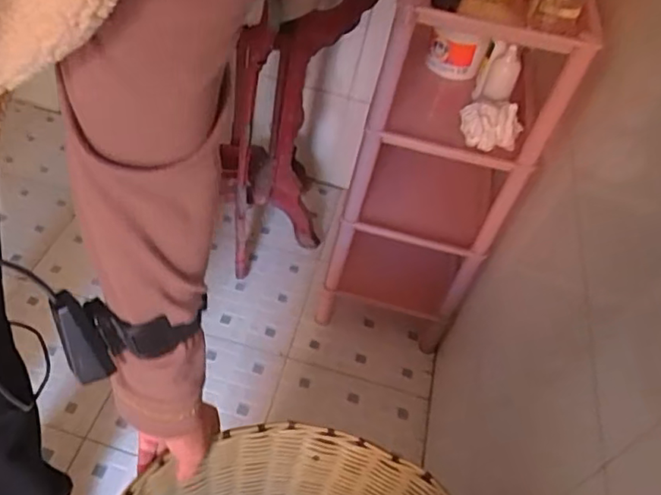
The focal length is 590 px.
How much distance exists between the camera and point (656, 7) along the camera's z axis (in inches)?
42.09

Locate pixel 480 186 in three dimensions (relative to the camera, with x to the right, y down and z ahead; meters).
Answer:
(0.302, -0.121, 1.274)

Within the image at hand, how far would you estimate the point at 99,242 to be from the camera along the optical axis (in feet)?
1.219

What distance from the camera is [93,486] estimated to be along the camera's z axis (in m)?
0.935

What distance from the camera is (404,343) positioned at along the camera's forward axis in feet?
4.211

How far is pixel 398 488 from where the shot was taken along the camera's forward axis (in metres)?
0.601

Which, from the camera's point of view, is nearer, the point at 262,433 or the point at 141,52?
the point at 141,52

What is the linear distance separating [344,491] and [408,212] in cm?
83.3

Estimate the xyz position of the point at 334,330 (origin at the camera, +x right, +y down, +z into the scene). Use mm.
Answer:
(6, 183, 1271)

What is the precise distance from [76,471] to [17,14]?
924 millimetres

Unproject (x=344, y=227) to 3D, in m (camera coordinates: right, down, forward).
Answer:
(0.021, -0.033, 1.080)

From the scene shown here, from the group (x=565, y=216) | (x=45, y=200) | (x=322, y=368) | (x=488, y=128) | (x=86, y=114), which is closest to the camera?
(x=86, y=114)

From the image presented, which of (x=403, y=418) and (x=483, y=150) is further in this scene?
(x=403, y=418)

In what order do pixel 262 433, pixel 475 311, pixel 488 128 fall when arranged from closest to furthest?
pixel 262 433, pixel 488 128, pixel 475 311

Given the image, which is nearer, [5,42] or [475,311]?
[5,42]

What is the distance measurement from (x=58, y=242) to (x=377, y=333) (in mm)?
768

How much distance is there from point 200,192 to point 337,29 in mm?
814

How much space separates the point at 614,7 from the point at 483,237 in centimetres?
48.2

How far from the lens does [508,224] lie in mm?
1051

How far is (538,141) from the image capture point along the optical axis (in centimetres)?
89.9

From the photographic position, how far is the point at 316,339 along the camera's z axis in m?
1.253

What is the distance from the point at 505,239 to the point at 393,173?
424mm

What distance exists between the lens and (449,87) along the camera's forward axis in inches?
47.10
